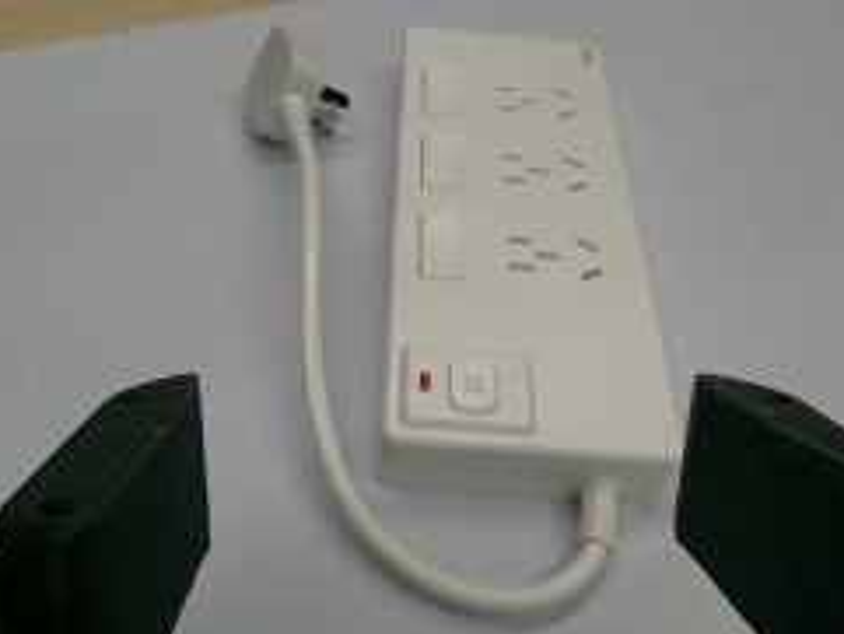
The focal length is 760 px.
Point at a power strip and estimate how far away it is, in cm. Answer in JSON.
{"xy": [527, 376], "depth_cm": 22.2}
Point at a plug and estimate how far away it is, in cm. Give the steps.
Pixel: (288, 75)
Edges: (252, 71), (337, 113)
Apparent span = √((337 − 252)² + (113 − 71)²) = 95 px
Real span ≈ 3.8 cm
Depth = focal length × real span ÷ apparent span = 760 × 3.8 ÷ 95 = 30.4 cm
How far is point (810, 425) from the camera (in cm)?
8.7
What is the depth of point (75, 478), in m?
0.078
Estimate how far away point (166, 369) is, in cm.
24.6
